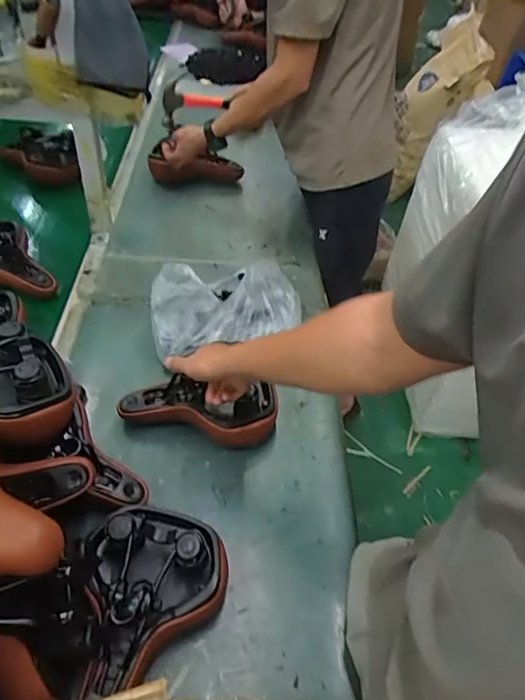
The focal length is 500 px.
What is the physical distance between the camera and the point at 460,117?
1.542 m

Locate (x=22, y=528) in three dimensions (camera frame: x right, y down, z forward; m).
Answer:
(-0.213, 0.159, 0.446)

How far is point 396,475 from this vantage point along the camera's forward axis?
1.553 metres

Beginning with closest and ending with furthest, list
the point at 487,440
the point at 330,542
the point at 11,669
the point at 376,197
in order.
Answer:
the point at 487,440, the point at 11,669, the point at 330,542, the point at 376,197

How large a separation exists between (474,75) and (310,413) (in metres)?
1.902

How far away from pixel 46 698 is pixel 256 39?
236.9 centimetres

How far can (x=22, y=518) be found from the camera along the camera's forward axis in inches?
17.80

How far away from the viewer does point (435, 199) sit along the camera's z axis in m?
1.733

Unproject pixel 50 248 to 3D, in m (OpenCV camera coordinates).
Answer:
(-0.647, -0.311, 1.533)

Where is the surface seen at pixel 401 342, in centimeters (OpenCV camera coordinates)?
(12.3, -0.7, 44.2)

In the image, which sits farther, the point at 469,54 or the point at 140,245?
the point at 469,54

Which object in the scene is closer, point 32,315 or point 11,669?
point 11,669

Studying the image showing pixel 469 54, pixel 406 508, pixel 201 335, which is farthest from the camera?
pixel 469 54

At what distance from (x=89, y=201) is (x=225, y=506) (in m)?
0.757

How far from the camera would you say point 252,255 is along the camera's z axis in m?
1.155

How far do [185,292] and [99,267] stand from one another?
284mm

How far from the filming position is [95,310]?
1.022m

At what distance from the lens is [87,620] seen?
565 mm

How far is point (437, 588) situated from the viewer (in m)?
0.337

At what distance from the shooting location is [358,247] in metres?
1.229

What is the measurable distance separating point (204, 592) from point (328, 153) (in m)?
0.875

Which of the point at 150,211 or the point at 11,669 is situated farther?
the point at 150,211

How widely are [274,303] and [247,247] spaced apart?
22.3 cm
